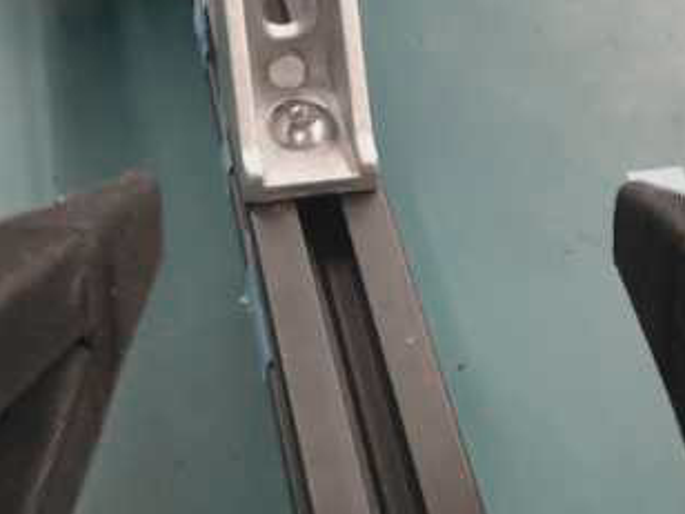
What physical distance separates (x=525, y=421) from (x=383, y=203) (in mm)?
43

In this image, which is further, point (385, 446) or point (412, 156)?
point (412, 156)

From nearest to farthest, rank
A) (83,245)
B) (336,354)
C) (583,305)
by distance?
(83,245) → (336,354) → (583,305)

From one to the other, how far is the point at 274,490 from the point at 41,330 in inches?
3.22

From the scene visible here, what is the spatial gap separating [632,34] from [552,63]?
20 mm

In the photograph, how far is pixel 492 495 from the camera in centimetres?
20.6

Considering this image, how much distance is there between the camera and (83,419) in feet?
0.487

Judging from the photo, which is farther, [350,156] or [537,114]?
[537,114]

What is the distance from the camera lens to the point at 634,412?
0.710ft

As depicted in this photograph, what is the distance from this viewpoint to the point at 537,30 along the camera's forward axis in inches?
11.10

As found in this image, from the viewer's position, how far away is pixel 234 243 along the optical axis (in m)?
0.238

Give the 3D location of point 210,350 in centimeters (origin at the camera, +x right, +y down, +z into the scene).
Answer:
(-2.1, 1.4, 22.2)

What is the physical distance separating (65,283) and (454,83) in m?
0.147

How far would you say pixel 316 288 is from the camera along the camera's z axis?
187mm

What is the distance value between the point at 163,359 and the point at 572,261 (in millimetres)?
70

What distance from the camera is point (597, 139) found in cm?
26.0

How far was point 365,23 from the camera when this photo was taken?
28.3 centimetres

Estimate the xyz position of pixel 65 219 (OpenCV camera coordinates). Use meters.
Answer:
(-0.028, -0.004, 0.143)

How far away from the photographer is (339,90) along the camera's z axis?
0.662ft

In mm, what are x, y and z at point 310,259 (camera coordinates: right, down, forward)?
(-4, 0, 190)

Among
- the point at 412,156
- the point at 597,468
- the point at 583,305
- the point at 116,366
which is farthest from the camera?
the point at 412,156

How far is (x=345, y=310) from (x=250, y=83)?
35 millimetres

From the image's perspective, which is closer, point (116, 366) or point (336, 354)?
point (116, 366)
